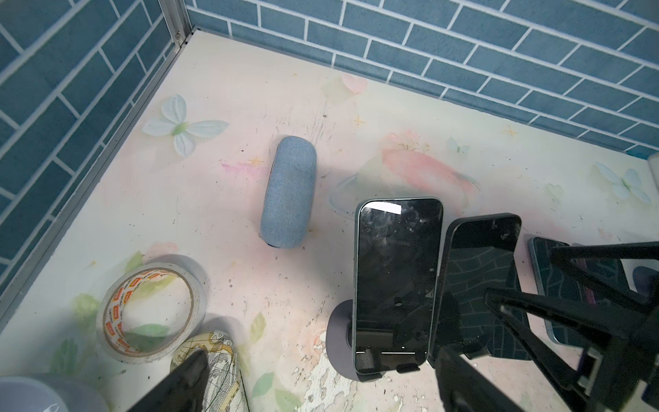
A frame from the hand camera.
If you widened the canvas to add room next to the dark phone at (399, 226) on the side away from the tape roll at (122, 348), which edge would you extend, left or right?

right

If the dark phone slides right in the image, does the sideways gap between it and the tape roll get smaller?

no

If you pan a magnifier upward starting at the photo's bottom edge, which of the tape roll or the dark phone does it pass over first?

the tape roll

